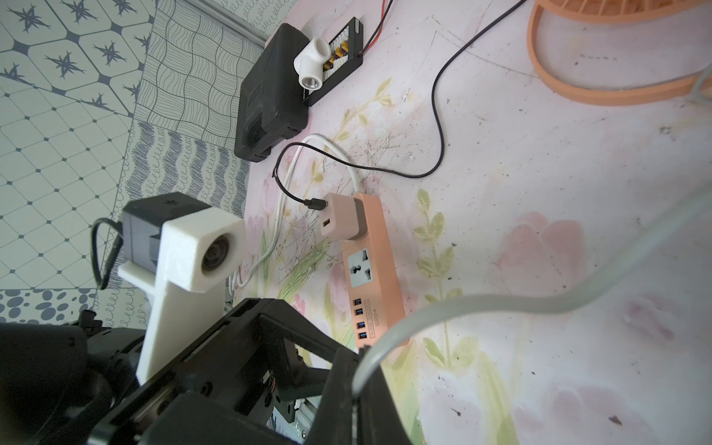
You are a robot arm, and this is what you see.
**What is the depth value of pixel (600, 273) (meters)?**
approx. 0.16 meters

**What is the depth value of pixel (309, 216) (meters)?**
approx. 0.43 meters

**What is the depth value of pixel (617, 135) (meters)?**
approx. 0.16 meters

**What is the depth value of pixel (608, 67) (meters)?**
approx. 0.17 meters

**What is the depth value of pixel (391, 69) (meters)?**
approx. 0.32 meters

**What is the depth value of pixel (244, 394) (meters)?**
approx. 0.16 meters

